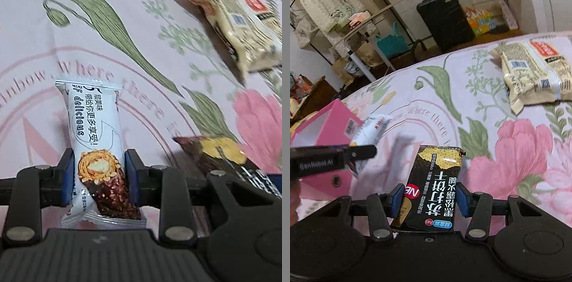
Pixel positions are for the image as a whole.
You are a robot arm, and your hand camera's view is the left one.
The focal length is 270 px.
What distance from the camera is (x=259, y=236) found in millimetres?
61

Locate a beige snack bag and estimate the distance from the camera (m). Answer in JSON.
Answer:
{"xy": [239, 27], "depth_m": 0.302}

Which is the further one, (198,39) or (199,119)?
(198,39)

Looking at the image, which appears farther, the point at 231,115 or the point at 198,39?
the point at 198,39

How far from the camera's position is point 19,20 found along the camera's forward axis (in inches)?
11.08

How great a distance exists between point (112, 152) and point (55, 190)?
0.05 m

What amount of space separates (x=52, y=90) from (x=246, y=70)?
21.9 centimetres

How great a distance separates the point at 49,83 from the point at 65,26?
0.285 feet

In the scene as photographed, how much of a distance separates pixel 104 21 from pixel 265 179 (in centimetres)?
25.4

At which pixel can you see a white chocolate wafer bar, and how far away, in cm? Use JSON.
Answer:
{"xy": [95, 129], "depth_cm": 15.3}

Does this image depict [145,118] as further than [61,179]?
Yes

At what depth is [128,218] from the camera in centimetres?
14.0

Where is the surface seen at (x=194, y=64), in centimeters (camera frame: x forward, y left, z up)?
(30.6, -6.4, 8.7)

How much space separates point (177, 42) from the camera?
0.31 metres

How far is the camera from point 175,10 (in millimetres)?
349

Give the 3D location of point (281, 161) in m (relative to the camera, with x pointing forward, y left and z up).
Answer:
(0.272, -0.156, -0.029)

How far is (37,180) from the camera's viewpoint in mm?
94

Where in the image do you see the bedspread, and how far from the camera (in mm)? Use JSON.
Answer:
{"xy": [21, 42], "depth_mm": 269}

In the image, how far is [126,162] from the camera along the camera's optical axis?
0.15m

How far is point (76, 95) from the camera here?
0.531 ft
